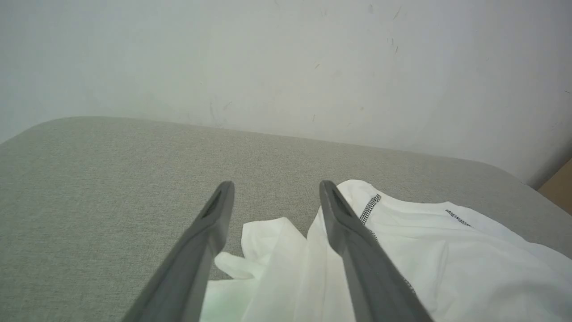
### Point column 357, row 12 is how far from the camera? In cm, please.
46.5cm.

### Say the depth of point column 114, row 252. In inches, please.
7.1in.

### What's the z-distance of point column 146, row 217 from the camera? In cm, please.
21.3cm.

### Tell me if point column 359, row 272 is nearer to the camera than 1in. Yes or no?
No.

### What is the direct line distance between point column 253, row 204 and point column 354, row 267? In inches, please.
7.6in.

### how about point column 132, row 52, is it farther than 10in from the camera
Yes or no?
Yes.

